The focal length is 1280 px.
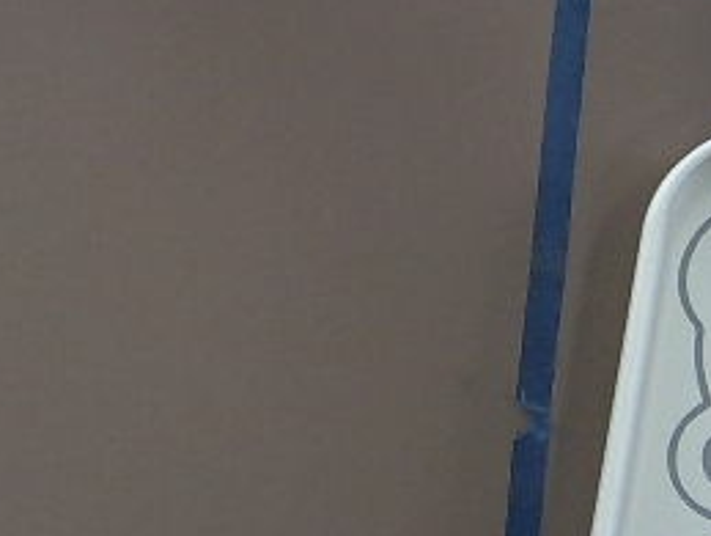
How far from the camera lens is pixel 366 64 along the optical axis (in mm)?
351

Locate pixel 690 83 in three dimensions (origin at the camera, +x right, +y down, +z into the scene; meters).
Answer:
(0.094, -0.052, 0.359)

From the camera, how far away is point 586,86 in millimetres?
357

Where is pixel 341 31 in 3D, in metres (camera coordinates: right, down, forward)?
(-0.004, -0.065, 0.350)

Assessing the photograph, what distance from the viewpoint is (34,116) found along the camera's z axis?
345 millimetres

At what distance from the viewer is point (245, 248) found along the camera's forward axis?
352mm

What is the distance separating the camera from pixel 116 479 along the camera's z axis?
352 millimetres

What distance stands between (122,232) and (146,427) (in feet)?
0.18

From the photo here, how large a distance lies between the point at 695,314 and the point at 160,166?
0.506 ft

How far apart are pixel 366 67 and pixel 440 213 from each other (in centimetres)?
4.5

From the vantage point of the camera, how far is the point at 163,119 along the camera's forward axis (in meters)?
0.35

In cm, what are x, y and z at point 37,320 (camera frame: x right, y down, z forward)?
(-8.7, 1.4, 34.8)

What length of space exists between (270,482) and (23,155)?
0.370 ft

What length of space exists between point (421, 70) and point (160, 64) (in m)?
0.07

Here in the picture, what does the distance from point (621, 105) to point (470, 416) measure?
96 millimetres

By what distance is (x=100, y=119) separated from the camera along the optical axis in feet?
1.14

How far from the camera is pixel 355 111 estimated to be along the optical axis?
352mm

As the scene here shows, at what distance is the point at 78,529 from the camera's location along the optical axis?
35.2 cm
